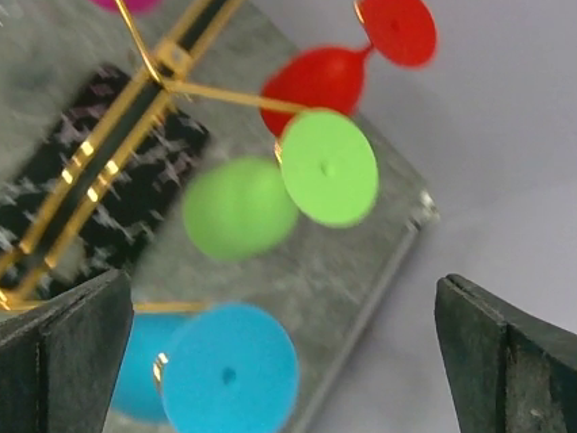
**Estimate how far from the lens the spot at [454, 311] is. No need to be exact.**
13 centimetres.

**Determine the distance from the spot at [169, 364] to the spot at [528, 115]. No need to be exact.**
49 centimetres.

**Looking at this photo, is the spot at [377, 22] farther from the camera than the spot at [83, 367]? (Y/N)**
Y.

